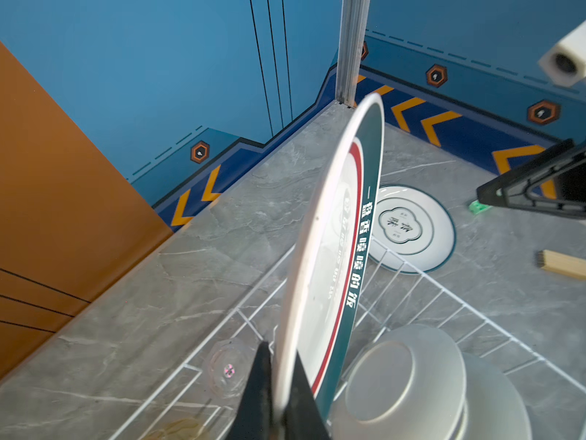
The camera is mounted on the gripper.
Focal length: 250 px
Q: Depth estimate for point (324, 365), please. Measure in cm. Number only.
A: 17.7
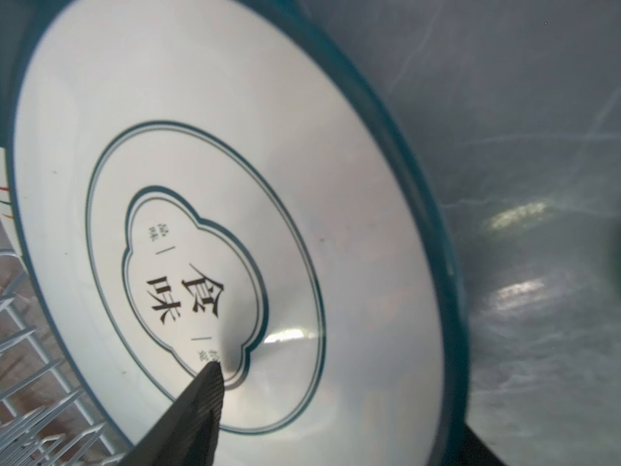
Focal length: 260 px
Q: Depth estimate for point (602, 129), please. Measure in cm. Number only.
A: 6.0
